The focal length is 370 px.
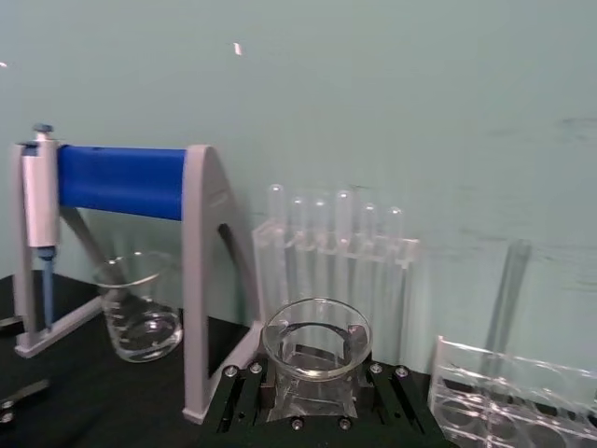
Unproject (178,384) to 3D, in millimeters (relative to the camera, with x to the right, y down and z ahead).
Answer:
(-138, 188, 428)

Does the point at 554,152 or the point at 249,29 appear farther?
the point at 249,29

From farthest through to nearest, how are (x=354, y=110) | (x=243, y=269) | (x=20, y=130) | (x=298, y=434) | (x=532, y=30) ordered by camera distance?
(x=20, y=130)
(x=243, y=269)
(x=354, y=110)
(x=532, y=30)
(x=298, y=434)

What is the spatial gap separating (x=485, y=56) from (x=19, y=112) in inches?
26.01

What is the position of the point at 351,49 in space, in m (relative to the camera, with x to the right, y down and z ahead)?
(0.050, -0.159, 0.333)

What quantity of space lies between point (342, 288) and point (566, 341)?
0.221 meters

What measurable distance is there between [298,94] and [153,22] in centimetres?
19.8

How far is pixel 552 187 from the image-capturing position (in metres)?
0.303

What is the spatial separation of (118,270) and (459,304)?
0.419 metres

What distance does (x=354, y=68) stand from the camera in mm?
339

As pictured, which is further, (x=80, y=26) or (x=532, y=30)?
(x=80, y=26)

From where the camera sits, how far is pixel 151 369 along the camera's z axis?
454mm

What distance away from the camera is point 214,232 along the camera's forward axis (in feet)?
1.187

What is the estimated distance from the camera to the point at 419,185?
13.80 inches

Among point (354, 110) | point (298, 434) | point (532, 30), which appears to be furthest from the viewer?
point (354, 110)

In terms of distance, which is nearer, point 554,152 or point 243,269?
point 554,152

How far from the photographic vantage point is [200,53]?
40.3 cm

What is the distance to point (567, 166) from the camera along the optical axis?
0.293 m

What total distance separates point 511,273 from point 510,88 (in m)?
0.168

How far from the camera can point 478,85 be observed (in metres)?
0.300

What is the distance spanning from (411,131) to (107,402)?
432 millimetres

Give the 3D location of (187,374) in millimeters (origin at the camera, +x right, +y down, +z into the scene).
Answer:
(-111, 153, 373)

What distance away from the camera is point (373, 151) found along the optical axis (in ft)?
1.176
